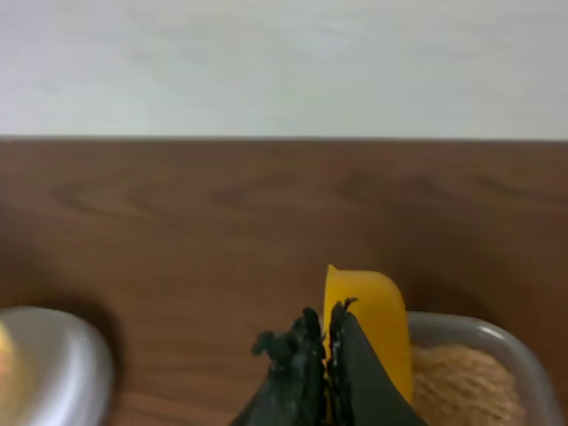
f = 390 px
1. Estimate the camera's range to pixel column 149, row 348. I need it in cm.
34.5 cm
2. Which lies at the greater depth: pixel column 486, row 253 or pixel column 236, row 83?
pixel column 236, row 83
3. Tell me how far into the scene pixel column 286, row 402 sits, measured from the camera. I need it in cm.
6.2 cm
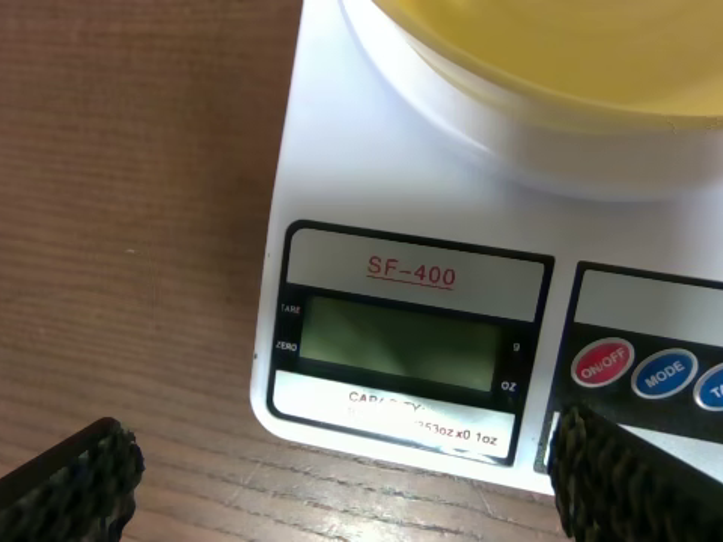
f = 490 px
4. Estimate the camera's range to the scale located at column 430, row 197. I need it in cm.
12.5 cm
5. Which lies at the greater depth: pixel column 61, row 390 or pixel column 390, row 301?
pixel column 61, row 390
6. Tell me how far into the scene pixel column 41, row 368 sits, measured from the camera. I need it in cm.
16.0 cm
